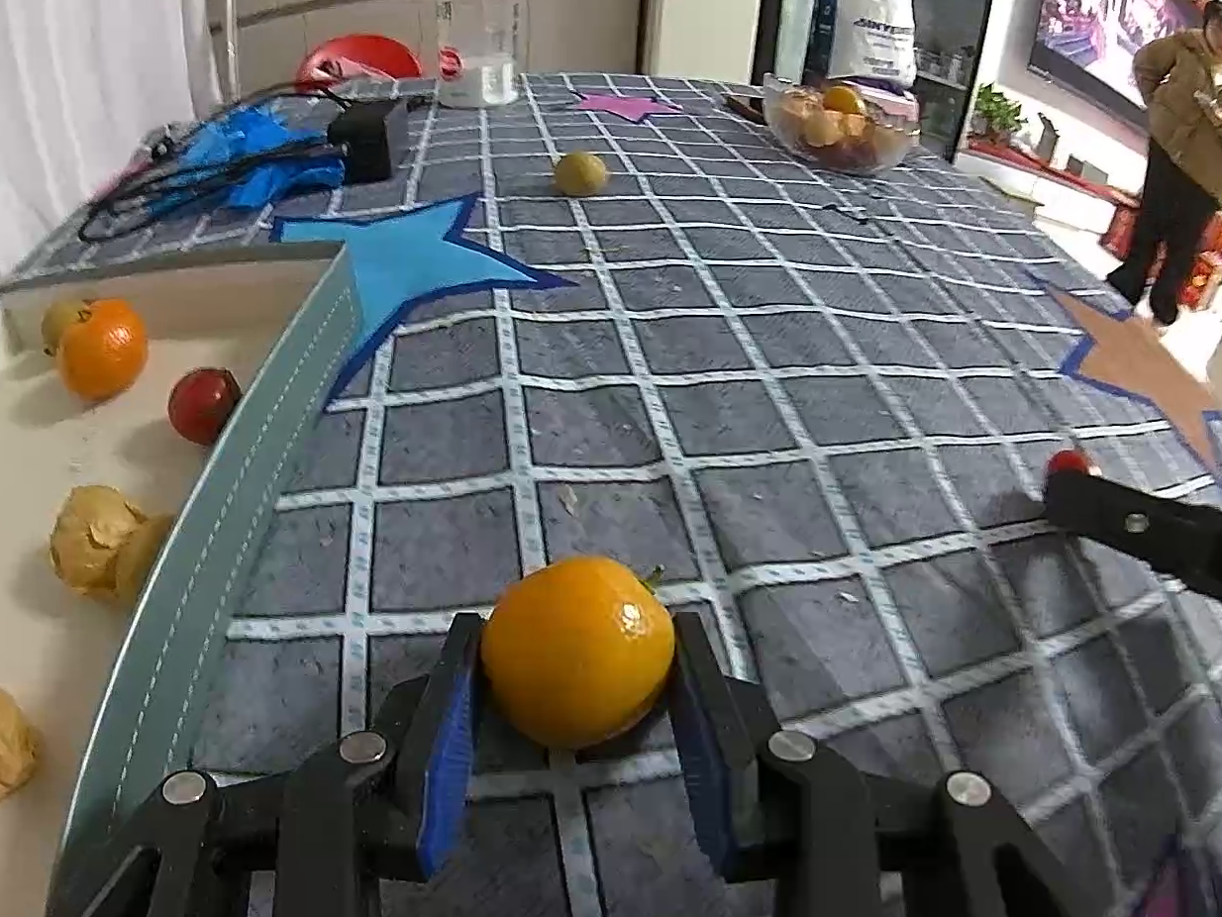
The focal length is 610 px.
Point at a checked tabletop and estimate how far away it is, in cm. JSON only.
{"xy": [788, 359], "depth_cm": 20.2}
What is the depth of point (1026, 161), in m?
1.822
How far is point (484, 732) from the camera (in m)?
0.115
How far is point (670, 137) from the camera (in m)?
0.390
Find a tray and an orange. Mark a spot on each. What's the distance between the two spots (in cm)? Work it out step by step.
Tray: at (234, 518), depth: about 12.6 cm
Orange: at (577, 649), depth: about 9.6 cm
Difference across the image: about 8.2 cm
Depth difference = 12.6 - 9.6 = 3.0 cm
Straight-line distance = sqrt(difference across the image^2 + depth difference^2) = sqrt(8.2^2 + 3.0^2) = 8.7 cm
